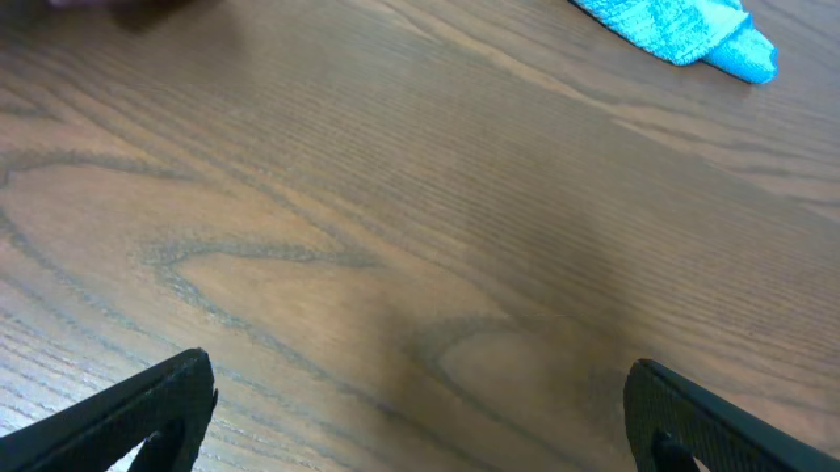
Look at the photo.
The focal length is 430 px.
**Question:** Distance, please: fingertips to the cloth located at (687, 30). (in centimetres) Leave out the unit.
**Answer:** 39.0

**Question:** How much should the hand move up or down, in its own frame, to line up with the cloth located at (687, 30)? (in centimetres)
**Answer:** 8.0 up

